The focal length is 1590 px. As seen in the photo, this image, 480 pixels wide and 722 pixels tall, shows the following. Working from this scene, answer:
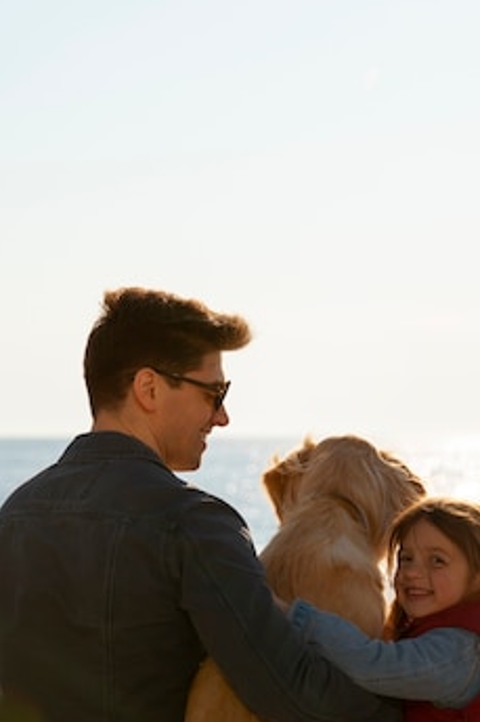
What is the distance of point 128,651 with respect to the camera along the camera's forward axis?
524 centimetres

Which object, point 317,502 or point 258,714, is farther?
point 317,502

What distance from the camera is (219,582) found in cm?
506

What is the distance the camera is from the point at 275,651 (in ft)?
16.3

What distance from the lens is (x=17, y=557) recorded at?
211 inches

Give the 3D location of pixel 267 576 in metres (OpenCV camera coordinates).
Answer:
(0.10, 0.77, 5.70)

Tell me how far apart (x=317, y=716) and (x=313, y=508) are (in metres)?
1.06

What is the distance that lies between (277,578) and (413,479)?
2.70ft

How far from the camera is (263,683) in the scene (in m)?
4.95

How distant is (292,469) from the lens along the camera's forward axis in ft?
20.9

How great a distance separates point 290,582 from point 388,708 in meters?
0.56

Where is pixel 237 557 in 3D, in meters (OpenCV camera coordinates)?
(-0.01, 0.62, 5.06)

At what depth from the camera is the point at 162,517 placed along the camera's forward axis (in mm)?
5181

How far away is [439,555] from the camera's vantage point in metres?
5.66

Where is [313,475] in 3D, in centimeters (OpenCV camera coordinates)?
(28, 44, 613)

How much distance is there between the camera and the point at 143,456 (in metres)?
5.45

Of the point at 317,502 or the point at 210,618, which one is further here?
the point at 317,502

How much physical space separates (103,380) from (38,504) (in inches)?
20.0

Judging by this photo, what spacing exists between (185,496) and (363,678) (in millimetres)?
859

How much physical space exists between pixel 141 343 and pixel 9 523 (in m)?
0.76
